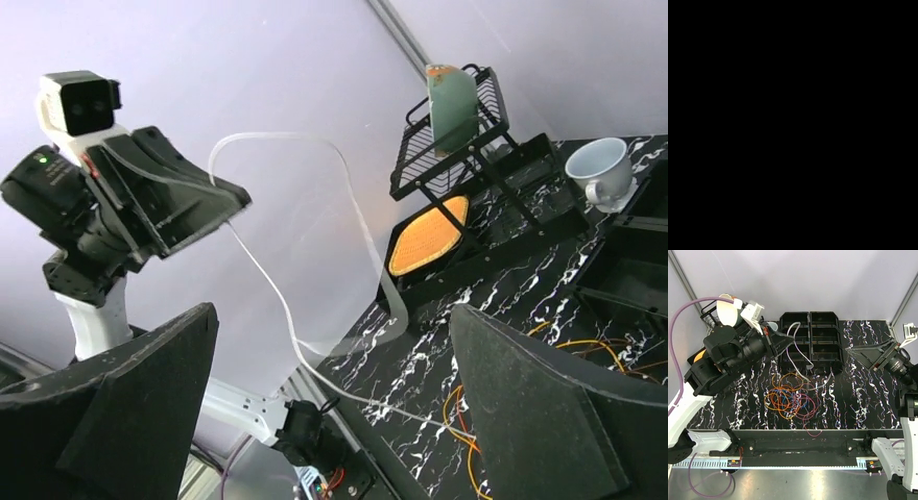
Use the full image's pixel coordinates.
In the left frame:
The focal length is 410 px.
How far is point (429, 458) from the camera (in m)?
0.60
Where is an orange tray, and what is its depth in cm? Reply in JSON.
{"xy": [428, 235], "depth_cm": 91.0}
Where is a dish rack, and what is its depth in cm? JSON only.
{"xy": [494, 134], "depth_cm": 56.4}
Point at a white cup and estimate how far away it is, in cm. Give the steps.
Location: (605, 167)
Endpoints: (585, 190), (628, 157)
Size in pixels = sqrt((628 - 585)^2 + (190 - 157)^2) = 54 px
Real size: about 7.6 cm
Depth = focal length * real size / size in pixels = 410 * 7.6 / 54 = 57.7 cm
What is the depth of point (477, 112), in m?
0.65
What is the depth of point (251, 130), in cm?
86.0
